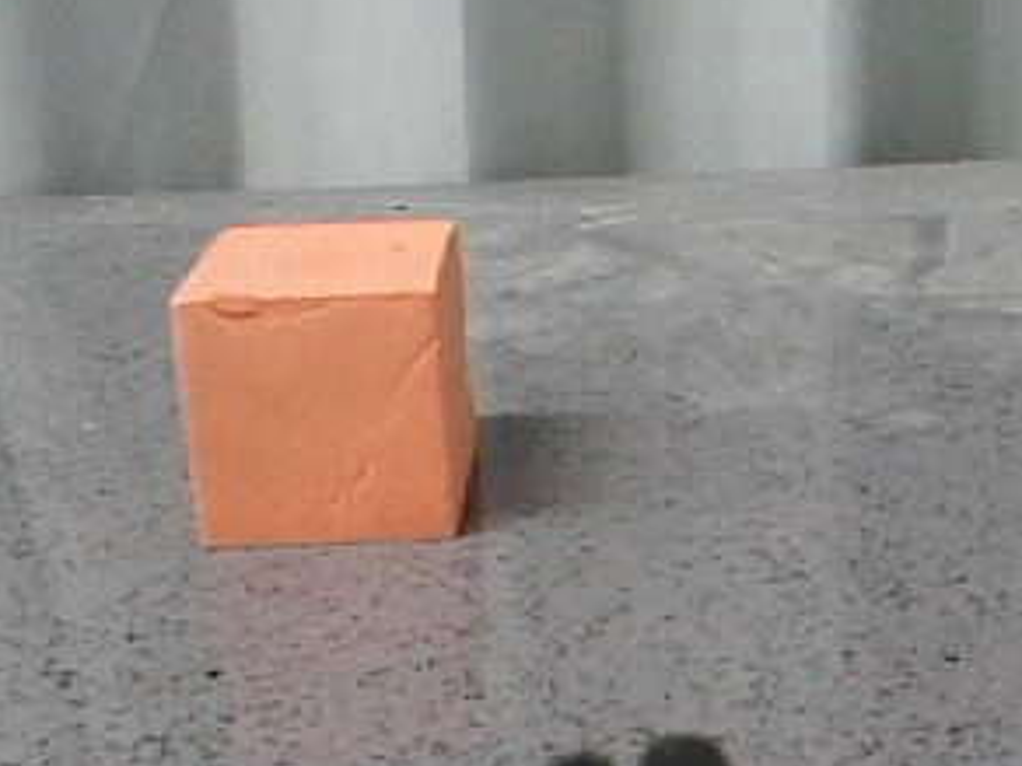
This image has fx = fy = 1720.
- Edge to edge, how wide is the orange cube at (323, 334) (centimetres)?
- A grasp on the orange cube at (323, 334) requires a jaw opening of about 6.5 cm.
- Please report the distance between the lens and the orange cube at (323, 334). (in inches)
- The orange cube at (323, 334) lies at roughly 15.3 in from the camera.
